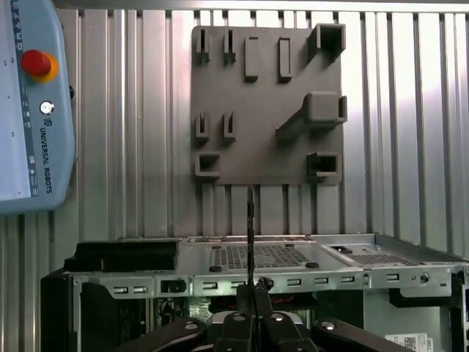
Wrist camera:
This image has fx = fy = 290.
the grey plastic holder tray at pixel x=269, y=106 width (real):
20.2 cm
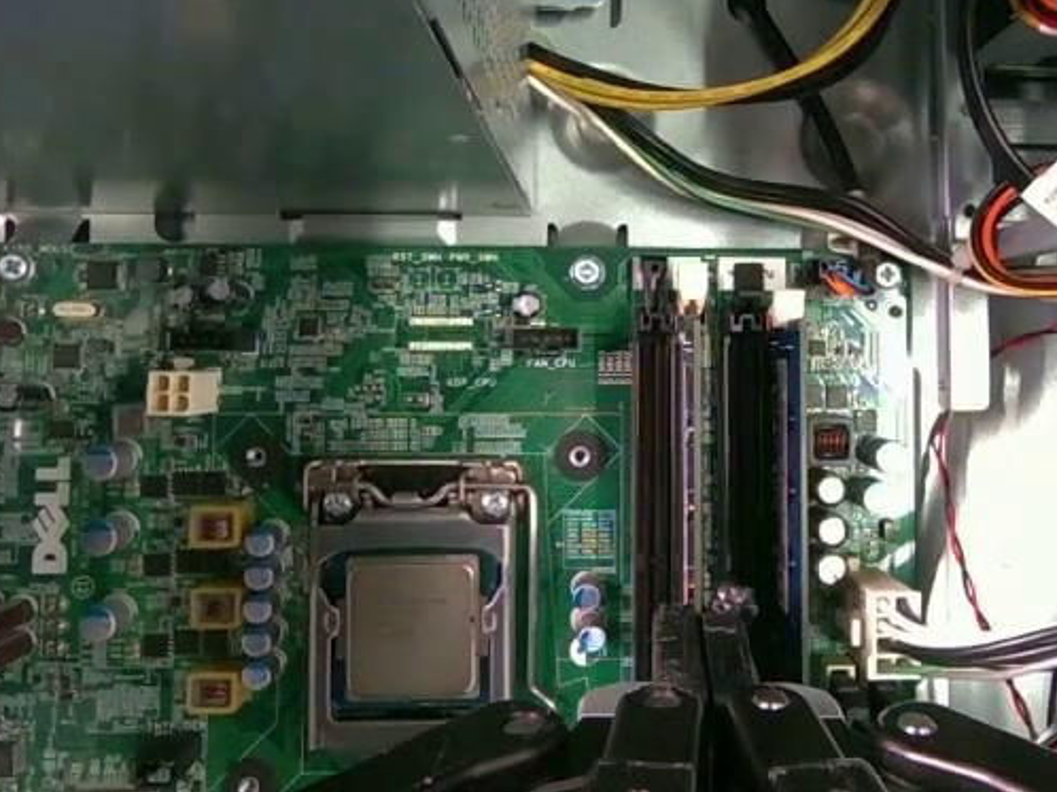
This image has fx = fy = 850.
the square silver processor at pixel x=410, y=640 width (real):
2.9 cm
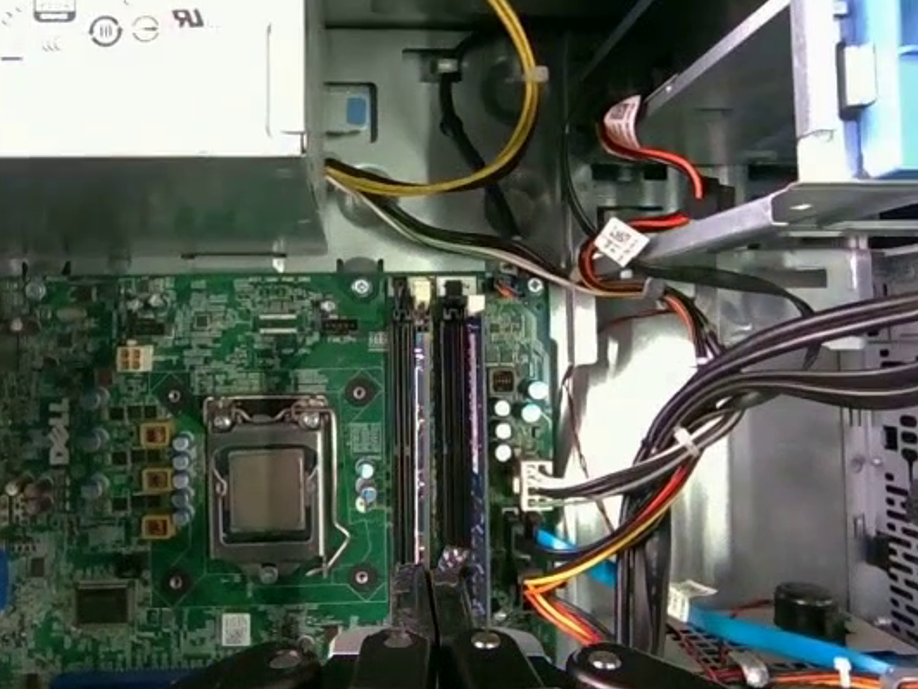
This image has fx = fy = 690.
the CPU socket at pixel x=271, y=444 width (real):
4.7 cm
